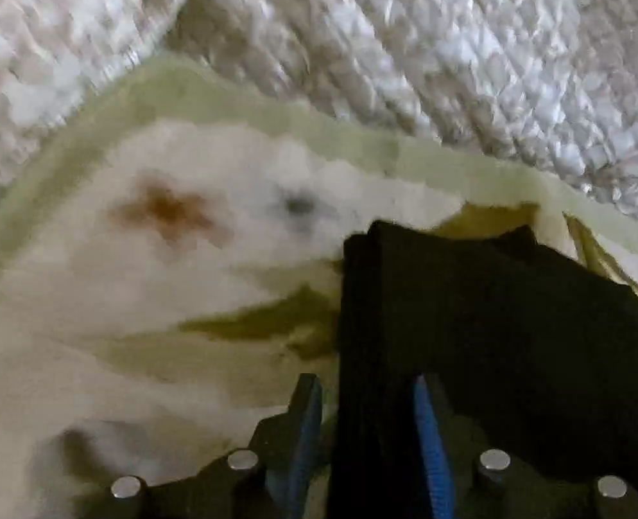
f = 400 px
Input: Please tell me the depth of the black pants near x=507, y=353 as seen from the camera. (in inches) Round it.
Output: approx. 6 inches
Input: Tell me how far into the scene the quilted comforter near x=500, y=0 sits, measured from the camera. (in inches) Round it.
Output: approx. 11 inches
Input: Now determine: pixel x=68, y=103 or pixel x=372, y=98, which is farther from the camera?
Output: pixel x=372, y=98
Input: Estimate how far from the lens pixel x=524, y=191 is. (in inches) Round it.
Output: approx. 12 inches
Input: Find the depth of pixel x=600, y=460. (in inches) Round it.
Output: approx. 5 inches
